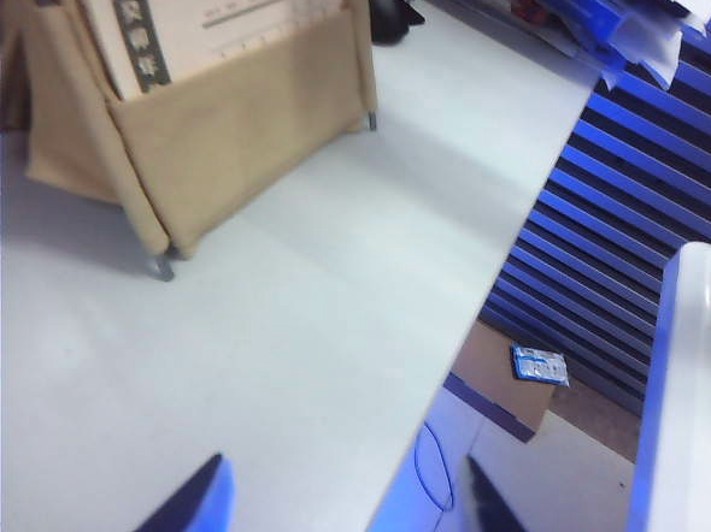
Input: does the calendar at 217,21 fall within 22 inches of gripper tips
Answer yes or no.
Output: Yes
